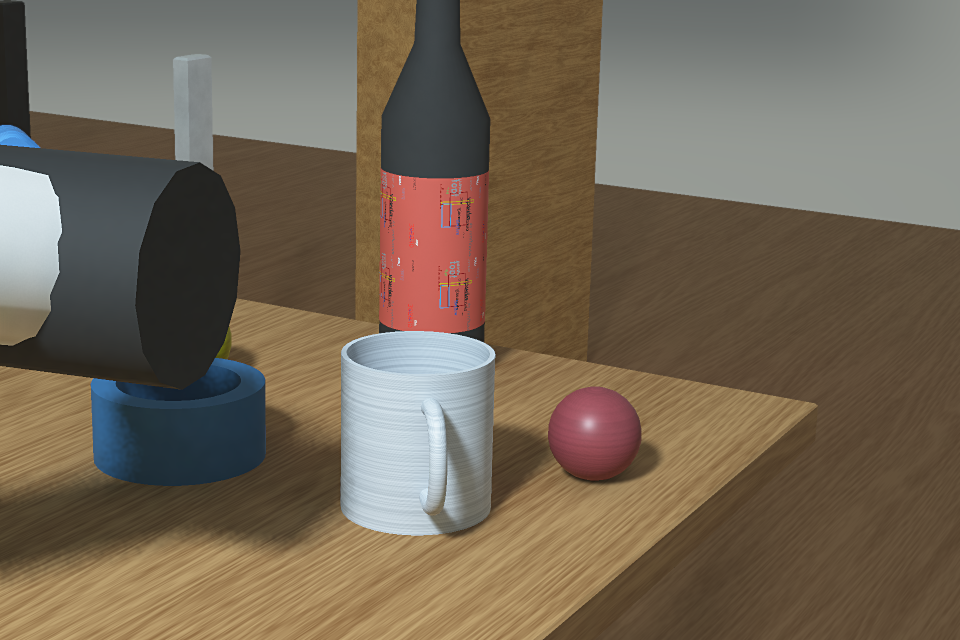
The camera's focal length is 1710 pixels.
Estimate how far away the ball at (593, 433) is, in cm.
103.0
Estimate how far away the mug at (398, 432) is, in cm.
96.3
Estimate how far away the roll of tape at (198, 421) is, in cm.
101.8
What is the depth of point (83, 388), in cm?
118.1
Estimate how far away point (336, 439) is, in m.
1.095
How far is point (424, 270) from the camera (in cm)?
117.9
